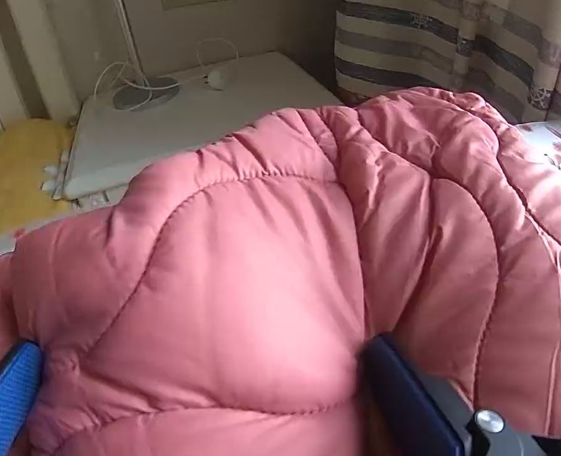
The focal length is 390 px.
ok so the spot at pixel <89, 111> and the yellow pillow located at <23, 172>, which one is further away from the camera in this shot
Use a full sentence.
Of the two, the spot at pixel <89, 111> and the yellow pillow located at <23, 172>, the farther is the spot at pixel <89, 111>.
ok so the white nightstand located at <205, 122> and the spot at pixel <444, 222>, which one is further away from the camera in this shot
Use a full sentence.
Of the two, the white nightstand located at <205, 122> and the spot at pixel <444, 222>, the farther is the white nightstand located at <205, 122>.
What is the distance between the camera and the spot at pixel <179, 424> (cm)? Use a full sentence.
The depth of the spot at pixel <179, 424> is 8.5 centimeters.
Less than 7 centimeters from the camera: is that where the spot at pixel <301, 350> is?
No.
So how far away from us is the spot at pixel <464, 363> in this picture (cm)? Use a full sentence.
The range from the camera to the spot at pixel <464, 363> is 10.1 centimeters.
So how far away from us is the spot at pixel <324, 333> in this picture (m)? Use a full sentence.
The distance from the camera to the spot at pixel <324, 333> is 0.109 meters.
